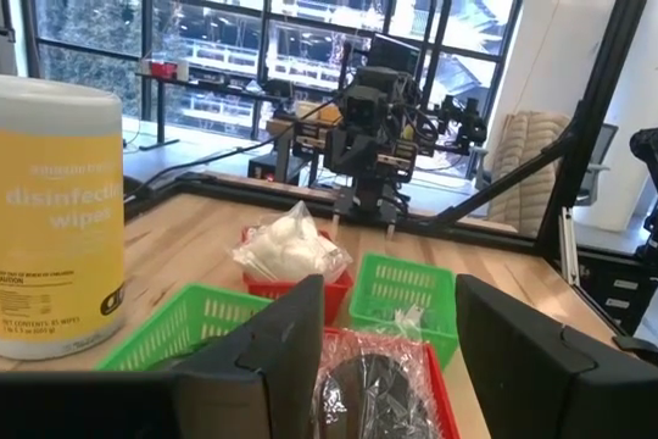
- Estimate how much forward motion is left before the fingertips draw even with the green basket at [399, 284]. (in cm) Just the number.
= 35.2
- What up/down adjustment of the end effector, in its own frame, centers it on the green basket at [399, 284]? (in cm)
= 19.1 down
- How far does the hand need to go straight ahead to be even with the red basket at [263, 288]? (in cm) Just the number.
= 24.8
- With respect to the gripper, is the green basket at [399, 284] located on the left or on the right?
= right
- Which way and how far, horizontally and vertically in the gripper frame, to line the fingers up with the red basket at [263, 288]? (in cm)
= 10.6 to the left and 13.8 down
